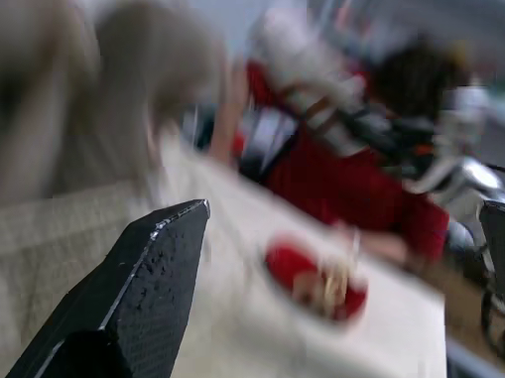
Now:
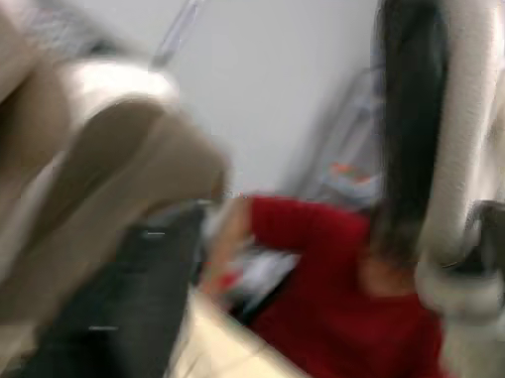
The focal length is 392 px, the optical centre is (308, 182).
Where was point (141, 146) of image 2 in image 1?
[144, 38]
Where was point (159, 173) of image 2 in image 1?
[165, 63]
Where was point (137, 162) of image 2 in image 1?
[144, 54]
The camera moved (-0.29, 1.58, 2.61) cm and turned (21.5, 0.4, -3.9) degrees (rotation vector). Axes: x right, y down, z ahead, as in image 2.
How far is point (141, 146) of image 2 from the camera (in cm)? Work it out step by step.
Match in image 1: (144, 38)
Lens distortion: small
Corrected for the turn = (144, 38) rotated by (-21.5, -0.4, 3.9) degrees = (156, 181)
Shift in y = 181 - 146 = 35 px
Pixels from centre = 181 - 182 = -1 px
Depth = (focal length * move down - pixels from centre * move ahead) / shift = (392 * 1.58 - (-1) * 2.61) / 35 = (619.36 - (-2.61)) / 35 = 621.97 / 35 = 17.8 cm
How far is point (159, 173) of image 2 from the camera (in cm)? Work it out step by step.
Match in image 1: (165, 63)
Lens distortion: small
Corrected for the turn = (165, 63) rotated by (-21.5, -0.4, 3.9) degrees = (171, 204)
Shift in y = 204 - 173 = 31 px
Pixels from centre = 204 - 182 = 22 px
Depth = (focal length * move down - pixels from centre * move ahead) / shift = (392 * 1.58 - 22 * 2.61) / 31 = (619.36 - 57.42) / 31 = 561.94 / 31 = 18.1 cm
